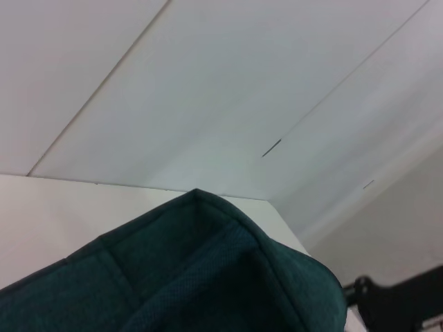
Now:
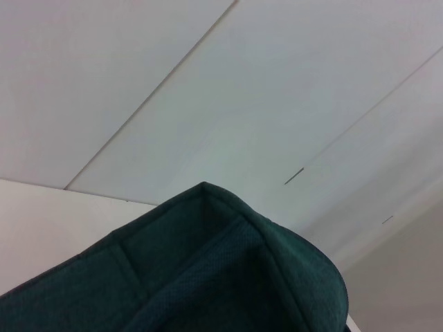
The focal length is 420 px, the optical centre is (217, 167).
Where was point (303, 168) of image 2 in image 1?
[279, 140]
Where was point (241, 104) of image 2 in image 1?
[210, 79]
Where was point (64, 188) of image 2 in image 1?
[27, 174]
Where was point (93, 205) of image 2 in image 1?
[59, 190]
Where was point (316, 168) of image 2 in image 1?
[293, 139]
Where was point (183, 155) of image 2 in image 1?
[153, 135]
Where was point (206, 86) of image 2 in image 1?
[171, 63]
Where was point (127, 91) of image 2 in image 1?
[84, 72]
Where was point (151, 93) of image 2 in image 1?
[111, 72]
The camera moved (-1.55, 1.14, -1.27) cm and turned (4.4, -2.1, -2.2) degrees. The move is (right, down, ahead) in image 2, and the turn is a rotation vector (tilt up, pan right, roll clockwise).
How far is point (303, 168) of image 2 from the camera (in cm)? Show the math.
Same point in image 1: (279, 140)
Lens distortion: small
With the camera's turn undone = (279, 140) rotated by (-4.4, 2.1, 2.2) degrees = (295, 175)
Parallax in x = 295 - 303 = -8 px, too small to triangulate
Depth ~ 71.1 cm
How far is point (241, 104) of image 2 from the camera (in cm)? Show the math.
Same point in image 1: (210, 79)
Lens distortion: small
With the camera's turn undone = (210, 79) rotated by (-4.4, 2.1, 2.2) degrees = (228, 112)
Parallax in x = 228 - 241 = -13 px
Pixels from centre = 228 - 217 = 11 px
Depth = (focal length * move right - pixels from centre * move ahead) / parallax = (420 * (-1.55) - 11 * (-1.27)) / (-13) = (-651 - (-13.97)) / (-13) = -637.03 / (-13) = 49.0 cm
